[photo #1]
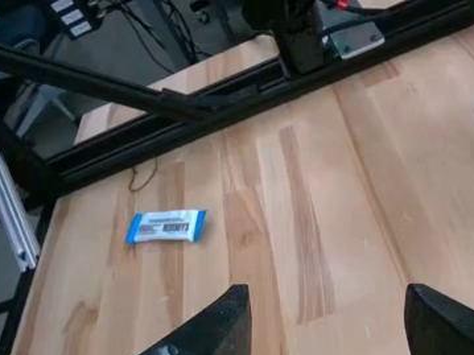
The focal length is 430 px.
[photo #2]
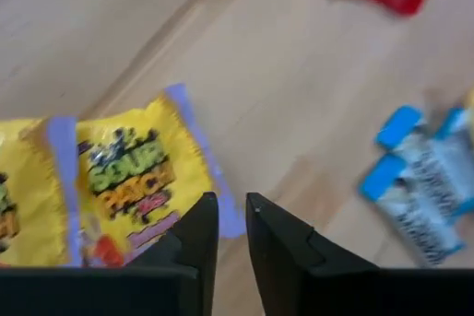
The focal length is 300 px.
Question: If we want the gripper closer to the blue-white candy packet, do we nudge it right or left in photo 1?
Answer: left

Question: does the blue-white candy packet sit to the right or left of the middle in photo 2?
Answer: right

